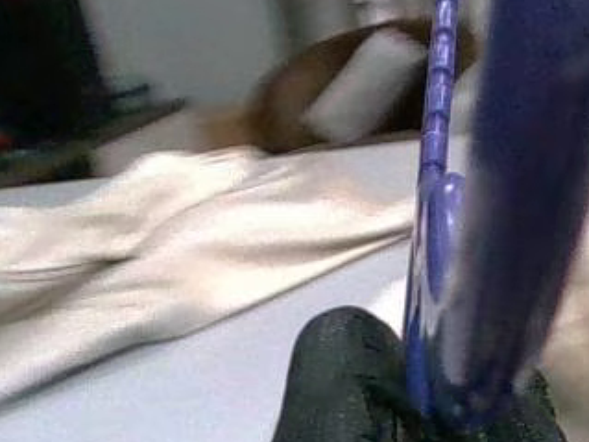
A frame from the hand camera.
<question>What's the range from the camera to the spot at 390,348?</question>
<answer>7.8 cm.</answer>
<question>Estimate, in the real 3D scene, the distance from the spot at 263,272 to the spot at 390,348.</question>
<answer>51.2 cm.</answer>
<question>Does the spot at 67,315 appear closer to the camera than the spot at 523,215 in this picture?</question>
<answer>No.</answer>
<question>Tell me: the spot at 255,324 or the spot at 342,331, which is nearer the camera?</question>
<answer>The spot at 342,331.</answer>
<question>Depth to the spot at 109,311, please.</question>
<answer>55.6 cm.</answer>
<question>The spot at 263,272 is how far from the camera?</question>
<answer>58.7 cm.</answer>
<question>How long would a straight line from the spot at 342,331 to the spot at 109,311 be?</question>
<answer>50.0 cm.</answer>
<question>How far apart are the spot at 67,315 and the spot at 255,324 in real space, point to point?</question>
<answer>13.3 cm.</answer>
